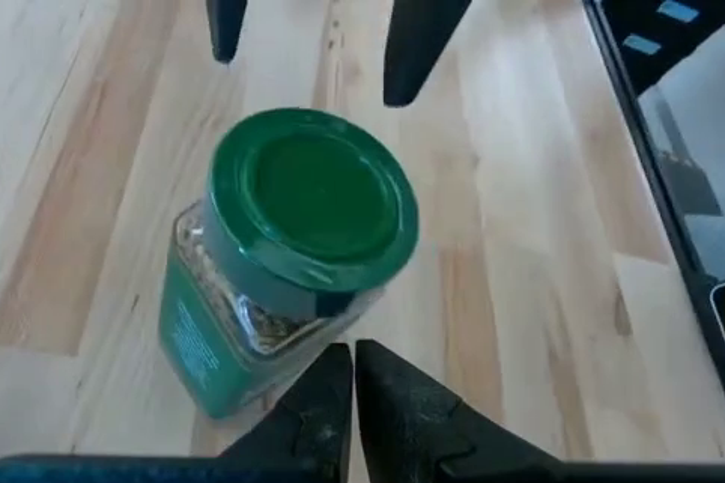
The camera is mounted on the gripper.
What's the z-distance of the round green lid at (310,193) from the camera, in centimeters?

Around 9.5 cm

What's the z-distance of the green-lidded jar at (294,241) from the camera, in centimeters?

Around 8.8 cm

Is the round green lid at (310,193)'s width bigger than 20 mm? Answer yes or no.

Yes

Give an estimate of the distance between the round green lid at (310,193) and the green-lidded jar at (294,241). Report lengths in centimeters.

Around 1.2 cm

